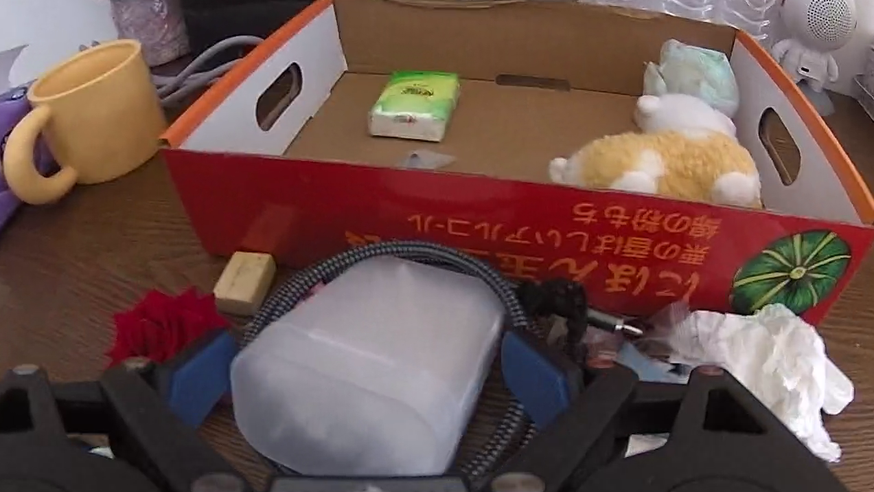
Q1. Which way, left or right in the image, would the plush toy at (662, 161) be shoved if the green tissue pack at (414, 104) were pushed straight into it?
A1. Right

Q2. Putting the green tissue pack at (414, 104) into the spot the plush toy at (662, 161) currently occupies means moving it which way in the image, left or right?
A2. Right

